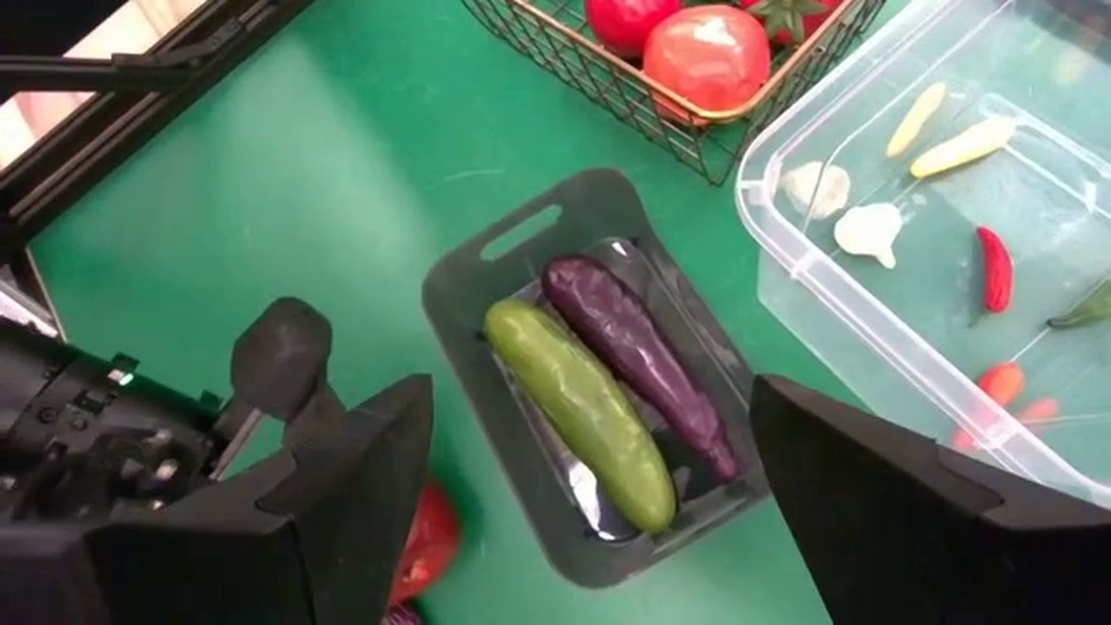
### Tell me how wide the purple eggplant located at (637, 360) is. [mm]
Approximately 33 mm.

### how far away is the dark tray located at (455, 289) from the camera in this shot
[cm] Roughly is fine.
That's 35 cm.

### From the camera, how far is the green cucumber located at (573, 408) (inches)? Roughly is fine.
Estimated at 13 in.

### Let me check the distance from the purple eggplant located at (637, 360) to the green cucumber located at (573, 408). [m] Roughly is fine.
Around 0.05 m, point to point.

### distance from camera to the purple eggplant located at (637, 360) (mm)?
The purple eggplant located at (637, 360) sits about 334 mm away.

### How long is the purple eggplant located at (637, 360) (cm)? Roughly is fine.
It comes to about 16 cm.

